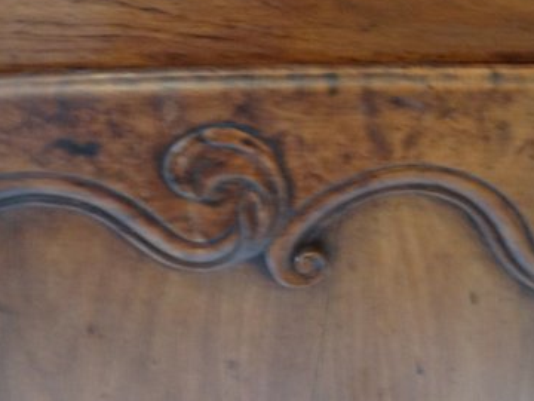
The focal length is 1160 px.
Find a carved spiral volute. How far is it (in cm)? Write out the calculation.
Position in the image: (230, 178)
Edge pixels: (181, 137), (281, 219)
Size in the image = √((281 - 181)² + (219 - 137)²) = 129 px
True size ≈ 6.1 cm
Depth = focal length × true size / size in the image = 1160 × 6.1 / 129 = 54.9 cm
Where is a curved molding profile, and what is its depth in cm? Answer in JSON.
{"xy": [230, 213], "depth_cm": 56.4}
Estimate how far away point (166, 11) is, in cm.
52.8
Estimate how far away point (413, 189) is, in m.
0.577
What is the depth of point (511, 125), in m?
0.557
